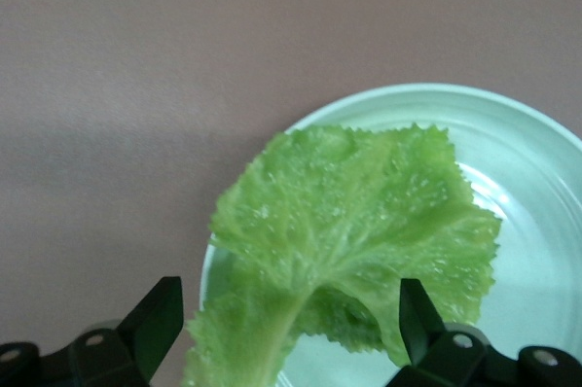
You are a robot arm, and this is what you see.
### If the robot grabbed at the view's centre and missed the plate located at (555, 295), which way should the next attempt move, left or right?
Right.

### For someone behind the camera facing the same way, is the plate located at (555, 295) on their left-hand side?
No.

